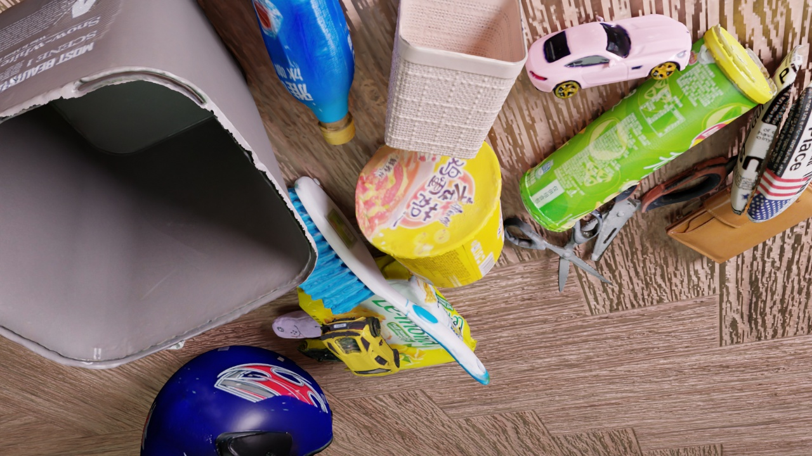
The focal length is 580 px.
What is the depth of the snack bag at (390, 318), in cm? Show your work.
Edges: (299, 347), (476, 341)
True size parallel to the image plane ≈ 23.5 cm
Apparent size = √((476 - 299)² + (347 - 341)²) = 177 px
Depth = focal length × true size / apparent size = 580 × 23.5 / 177 = 77.0 cm
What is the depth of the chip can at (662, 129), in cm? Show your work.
Edges: (523, 203), (755, 55)
True size parallel to the image plane ≈ 24.3 cm
Apparent size = √((755 - 523)² + (203 - 55)²) = 275 px
Depth = focal length × true size / apparent size = 580 × 24.3 / 275 = 51.3 cm
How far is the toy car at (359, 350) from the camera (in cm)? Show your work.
Edges: (329, 350), (396, 350)
True size parallel to the image plane ≈ 8.6 cm
Apparent size = 396 - 329 = 67 px
Depth = focal length × true size / apparent size = 580 × 8.6 / 67 = 74.4 cm
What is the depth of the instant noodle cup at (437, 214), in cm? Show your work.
Edges: (355, 214), (501, 214)
True size parallel to the image plane ≈ 14.1 cm
Apparent size = 501 - 355 = 146 px
Depth = focal length × true size / apparent size = 580 × 14.1 / 146 = 56.0 cm
